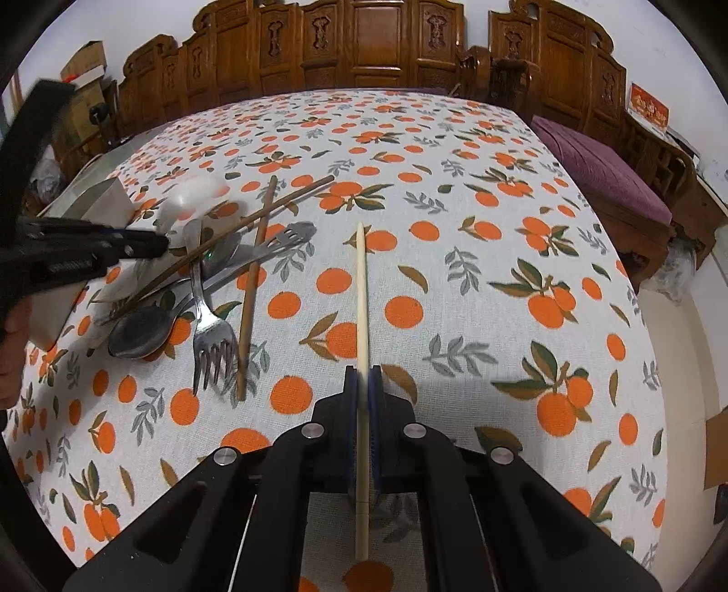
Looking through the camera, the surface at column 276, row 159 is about 10.6 inches away.
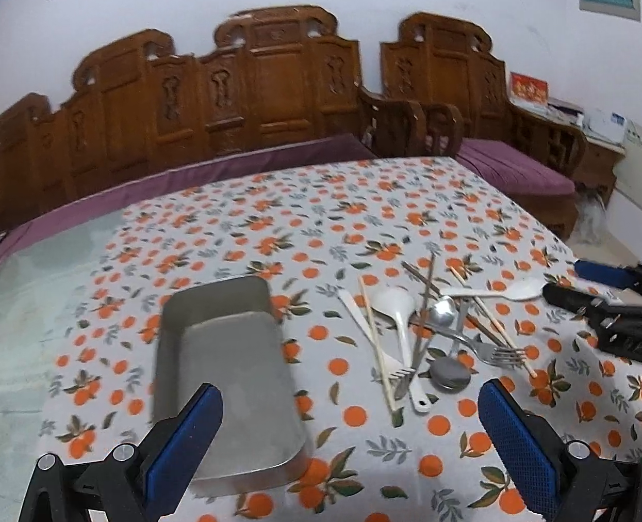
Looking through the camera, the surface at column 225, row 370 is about 11.9 inches away.
